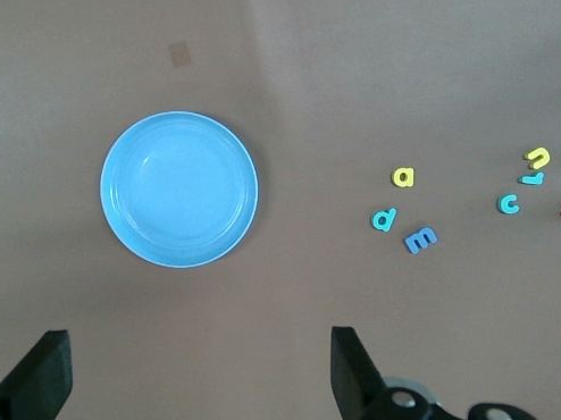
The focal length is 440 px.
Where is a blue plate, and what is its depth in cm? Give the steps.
Pixel: (179, 189)
Edge pixels: (100, 190), (258, 190)
Size in pixels = 258 − 100 = 158 px
Physical size ≈ 19.9 cm
Distance from the camera = focal length × physical size / size in pixels = 440 × 19.9 / 158 = 55.4 cm
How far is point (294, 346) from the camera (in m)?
0.594
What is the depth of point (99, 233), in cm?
58.5
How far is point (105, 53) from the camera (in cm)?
56.1
